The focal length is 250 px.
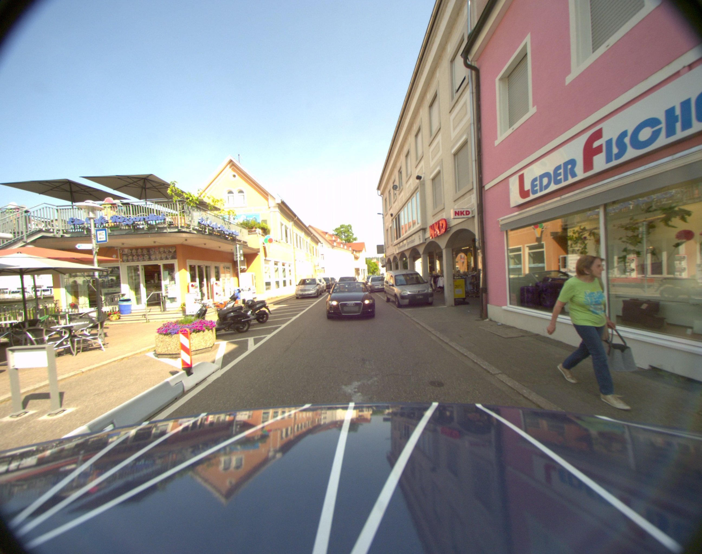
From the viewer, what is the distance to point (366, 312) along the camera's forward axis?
8979 mm

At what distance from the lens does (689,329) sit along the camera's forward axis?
3.67m

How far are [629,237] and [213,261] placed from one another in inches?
617

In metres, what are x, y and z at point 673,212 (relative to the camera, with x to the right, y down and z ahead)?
(5.08, -1.06, 3.90)

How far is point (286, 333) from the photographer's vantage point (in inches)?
301

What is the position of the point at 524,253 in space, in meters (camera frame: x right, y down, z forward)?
(4.43, -0.68, 6.34)

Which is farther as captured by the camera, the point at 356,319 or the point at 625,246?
the point at 356,319

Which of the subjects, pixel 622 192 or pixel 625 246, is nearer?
pixel 622 192

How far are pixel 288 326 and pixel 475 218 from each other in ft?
23.1

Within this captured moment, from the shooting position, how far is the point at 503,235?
6.27 metres

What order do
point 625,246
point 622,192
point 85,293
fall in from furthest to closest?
point 85,293, point 625,246, point 622,192

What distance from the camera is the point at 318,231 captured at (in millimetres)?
59648

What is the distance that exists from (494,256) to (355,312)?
4.71 metres

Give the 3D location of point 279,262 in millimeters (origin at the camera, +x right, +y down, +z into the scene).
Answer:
(-6485, -1493, 21840)

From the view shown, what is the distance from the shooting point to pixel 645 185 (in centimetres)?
321

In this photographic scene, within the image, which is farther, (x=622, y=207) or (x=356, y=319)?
(x=356, y=319)

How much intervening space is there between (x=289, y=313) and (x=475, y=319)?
8152 millimetres

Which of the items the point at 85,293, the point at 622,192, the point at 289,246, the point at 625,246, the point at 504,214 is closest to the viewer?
the point at 622,192

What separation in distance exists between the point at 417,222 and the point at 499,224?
6.65 meters

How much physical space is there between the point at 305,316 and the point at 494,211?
26.0ft

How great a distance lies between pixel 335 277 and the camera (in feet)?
197

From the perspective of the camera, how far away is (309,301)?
57.2 ft

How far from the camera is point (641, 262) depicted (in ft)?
13.8
